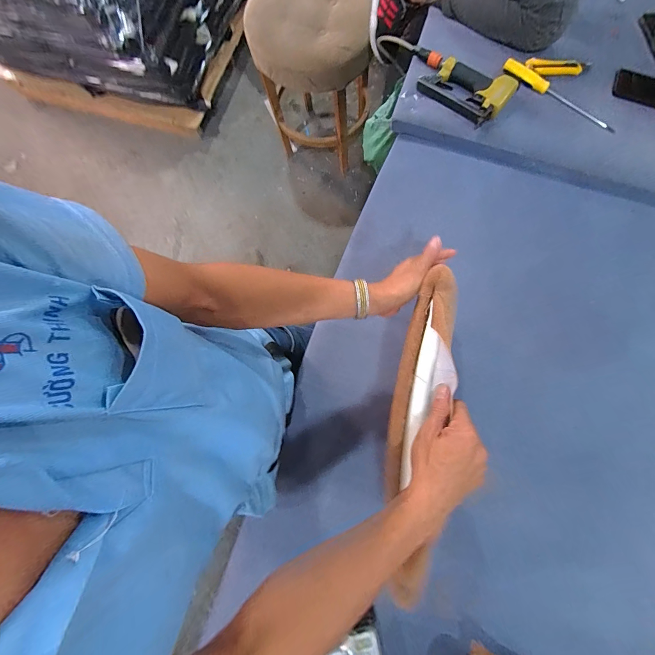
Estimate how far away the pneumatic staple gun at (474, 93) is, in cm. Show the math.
Edges: (421, 60), (517, 90)
True size ≈ 23.0 cm
Size in the image = sqrt((517 - 421)^2 + (90 - 60)^2) = 101 px
Focal length ≈ 310 px
Distance from the camera = focal length * true size / size in the image = 310 * 23.0 / 101 = 70.6 cm
